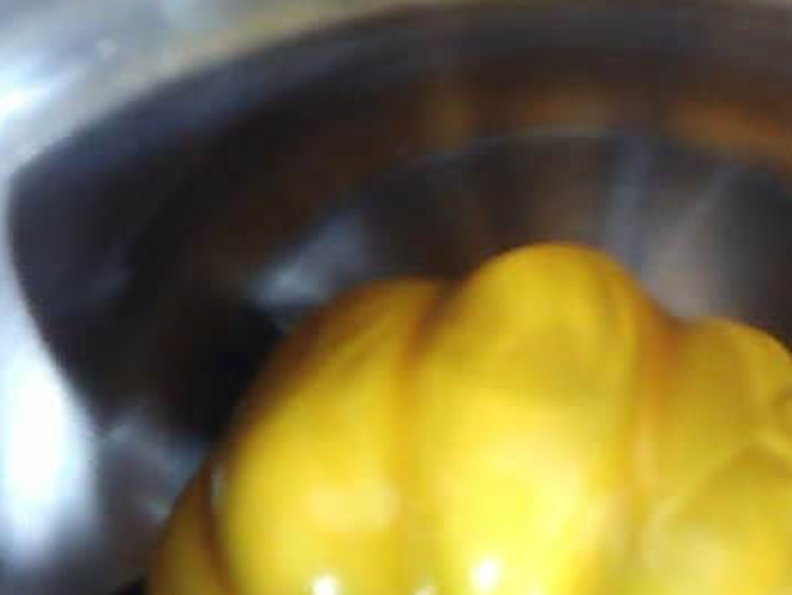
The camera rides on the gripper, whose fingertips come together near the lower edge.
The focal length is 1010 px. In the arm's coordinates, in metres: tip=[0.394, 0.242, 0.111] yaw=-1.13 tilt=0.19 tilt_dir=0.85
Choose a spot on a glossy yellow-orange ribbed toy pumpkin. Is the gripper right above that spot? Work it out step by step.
Glossy yellow-orange ribbed toy pumpkin: at (539, 580)
Going straight down, the gripper lands at: (542, 593)
Error right in the picture ≈ 0.002 m
Error up in the picture ≈ 0.021 m
Picture right, in the arm's axes = (cos(yaw), sin(yaw)) = (cos(-1.13), sin(-1.13)) = (0.427, -0.904)
Picture up, in the arm's axes = (-sin(yaw), cos(yaw)) = (0.904, 0.427)
Move = error right * picture right + error up * picture up = 0.002 * (0.427, -0.904) + 0.021 * (0.904, 0.427) = (0.020, 0.007) m
New position = tip + move = (0.394, 0.242) + (0.020, 0.007) = (0.414, 0.249) m
Distance to move = sqrt(0.020^2 + 0.007^2) = 0.021 m
Lined up (within 0.02 m)? 0.021 >= 0.02, so no
